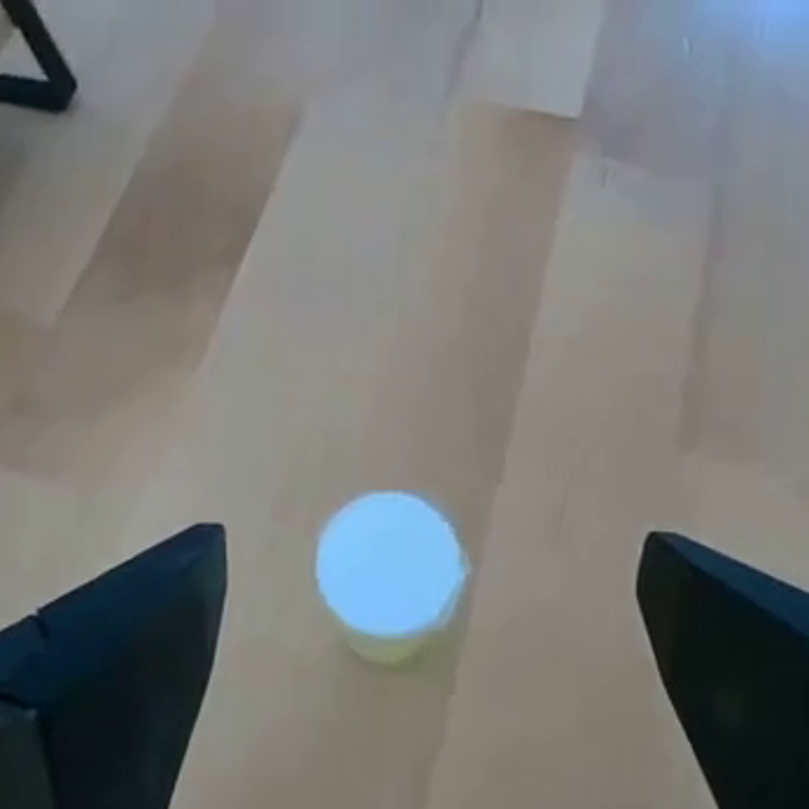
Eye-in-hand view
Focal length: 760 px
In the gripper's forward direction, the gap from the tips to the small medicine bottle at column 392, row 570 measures 2 centimetres.
